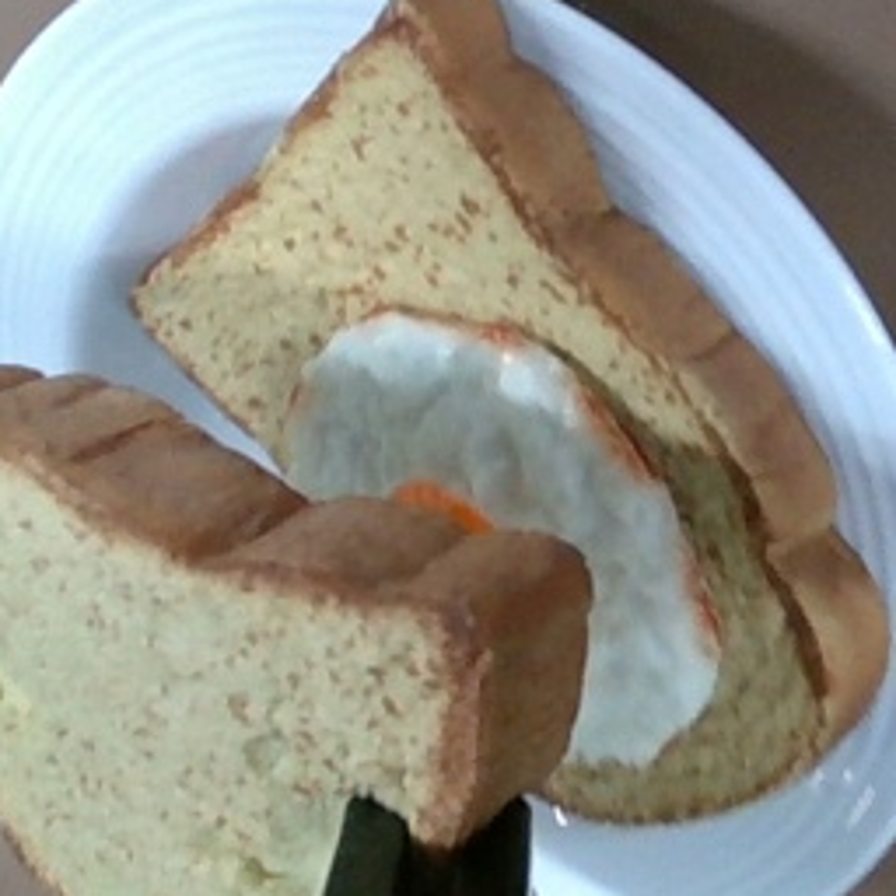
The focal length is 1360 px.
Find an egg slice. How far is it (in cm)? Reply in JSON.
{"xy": [456, 418], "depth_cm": 21.9}
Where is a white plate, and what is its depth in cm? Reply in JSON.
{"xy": [152, 96], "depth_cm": 24.8}
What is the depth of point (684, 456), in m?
0.204
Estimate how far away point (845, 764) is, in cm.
23.4
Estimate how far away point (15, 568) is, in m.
0.197
